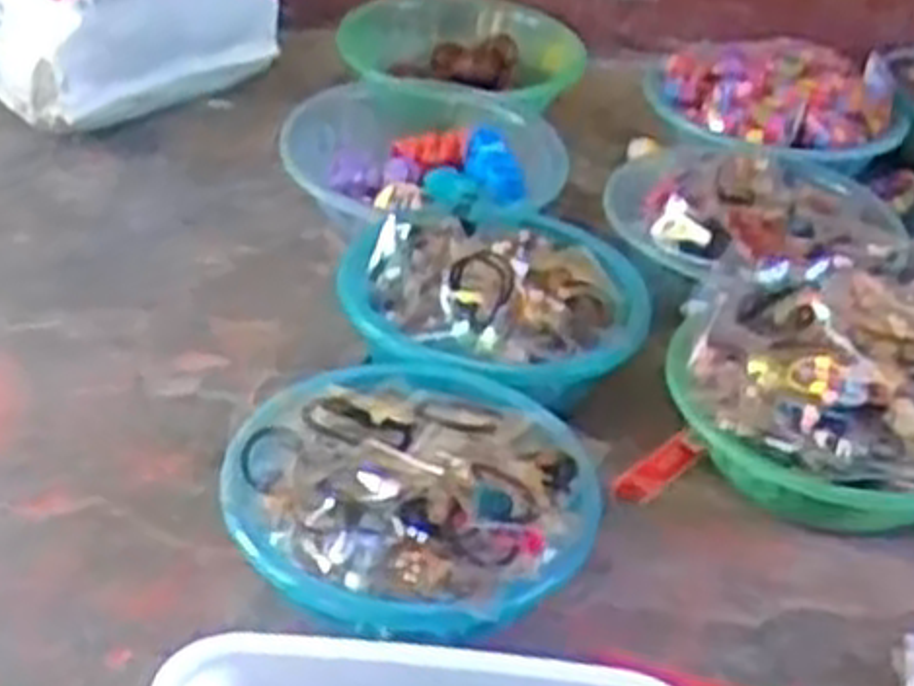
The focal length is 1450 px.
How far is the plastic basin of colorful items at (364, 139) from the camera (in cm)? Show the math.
Edges: (281, 159), (562, 138)
Actual size ≈ 25.2 cm
Size in pixels = sqrt((562 - 281)^2 + (159 - 138)^2) = 282 px
Depth = focal length * actual size / size in pixels = 1450 * 25.2 / 282 = 129.6 cm
